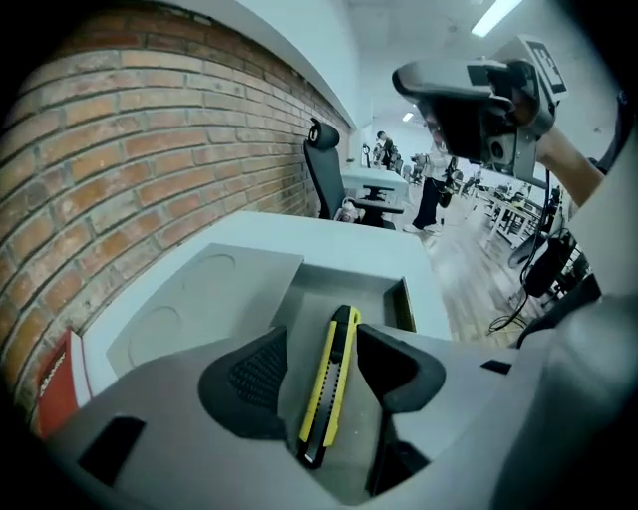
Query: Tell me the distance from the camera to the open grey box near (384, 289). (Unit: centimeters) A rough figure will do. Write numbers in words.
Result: Twenty centimetres.
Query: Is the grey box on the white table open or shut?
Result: Open
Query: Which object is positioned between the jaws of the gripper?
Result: A yellow and black utility knife
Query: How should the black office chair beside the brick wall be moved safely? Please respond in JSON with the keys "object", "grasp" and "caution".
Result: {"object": "black office chair", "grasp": "hold the backrest firmly", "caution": "move it slowly and avoid striking the nearby desks or the wall"}
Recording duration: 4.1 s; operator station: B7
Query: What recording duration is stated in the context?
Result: 4.1 s
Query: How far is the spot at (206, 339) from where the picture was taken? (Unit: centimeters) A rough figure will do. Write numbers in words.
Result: Eleven centimetres.
